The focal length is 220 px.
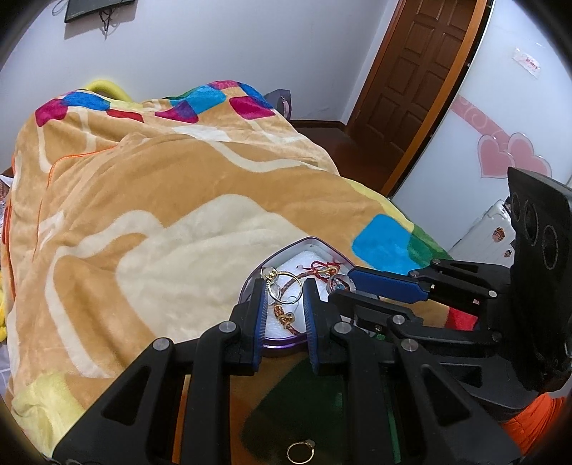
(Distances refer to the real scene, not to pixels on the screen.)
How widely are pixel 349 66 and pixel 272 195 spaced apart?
199.8cm

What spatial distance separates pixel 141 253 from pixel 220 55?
1378 mm

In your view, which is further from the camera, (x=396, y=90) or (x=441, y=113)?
(x=396, y=90)

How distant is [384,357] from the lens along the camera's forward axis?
0.065 metres

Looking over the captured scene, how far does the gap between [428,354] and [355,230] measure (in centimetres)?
19.5

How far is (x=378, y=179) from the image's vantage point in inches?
64.45

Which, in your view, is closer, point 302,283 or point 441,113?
point 302,283

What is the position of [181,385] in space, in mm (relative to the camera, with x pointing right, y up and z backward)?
(-40, -58, -60)

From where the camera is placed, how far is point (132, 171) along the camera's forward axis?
0.620 feet

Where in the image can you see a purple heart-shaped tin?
(250, 277)

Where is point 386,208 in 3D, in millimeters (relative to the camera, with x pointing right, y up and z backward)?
(145, 33, -296)

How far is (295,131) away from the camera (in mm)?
582

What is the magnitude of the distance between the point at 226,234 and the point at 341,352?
16.0 cm

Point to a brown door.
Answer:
[422,71]

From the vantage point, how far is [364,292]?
0.152m

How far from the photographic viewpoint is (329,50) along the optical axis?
1290mm

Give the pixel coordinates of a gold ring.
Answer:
(285, 282)

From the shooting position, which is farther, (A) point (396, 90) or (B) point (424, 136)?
(A) point (396, 90)

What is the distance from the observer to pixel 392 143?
5.444 feet

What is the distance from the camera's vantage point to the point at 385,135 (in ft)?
5.550
